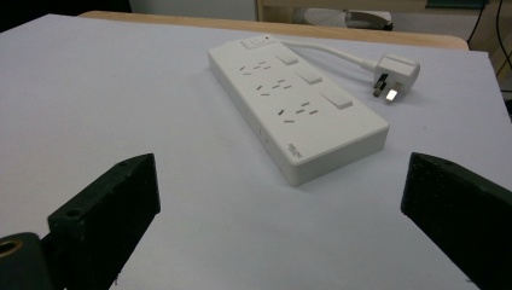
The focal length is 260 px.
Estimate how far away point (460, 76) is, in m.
0.277
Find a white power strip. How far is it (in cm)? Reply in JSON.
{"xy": [316, 129], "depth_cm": 20.2}
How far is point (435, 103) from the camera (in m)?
0.250
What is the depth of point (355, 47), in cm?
34.6
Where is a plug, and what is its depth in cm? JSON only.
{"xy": [397, 69], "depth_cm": 24.1}
